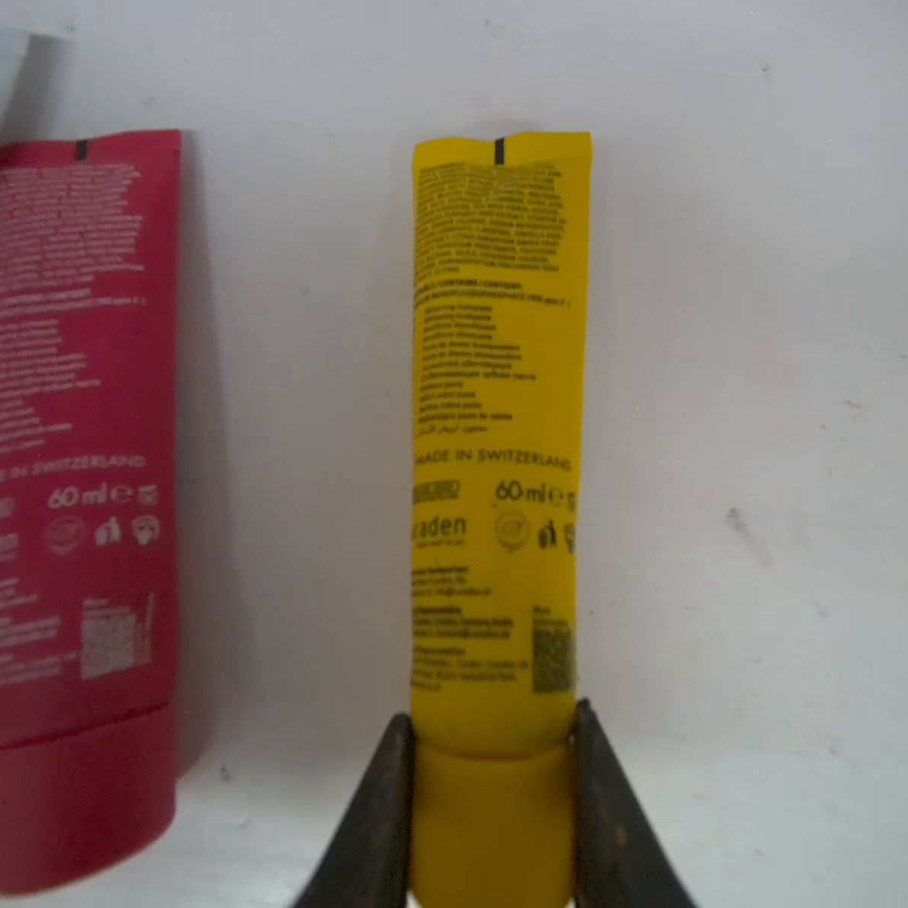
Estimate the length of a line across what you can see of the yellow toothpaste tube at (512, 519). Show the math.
Real size ≈ 3.0 cm
Edges: (411, 519), (576, 520)
Size in pixels = √((576 − 411)² + (520 − 519)²) = 165 px
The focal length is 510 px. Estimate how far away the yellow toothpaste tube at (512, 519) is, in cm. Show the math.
Distance = focal length × real size / size in pixels = 510 × 3.0 / 165 = 9.3 cm
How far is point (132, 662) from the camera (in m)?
0.098
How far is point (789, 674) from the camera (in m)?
0.137
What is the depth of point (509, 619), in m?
0.085
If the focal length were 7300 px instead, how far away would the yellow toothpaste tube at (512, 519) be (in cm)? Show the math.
Distance = focal length × real size / size in pixels = 7300 × 3.0 / 165 = 132.7 cm
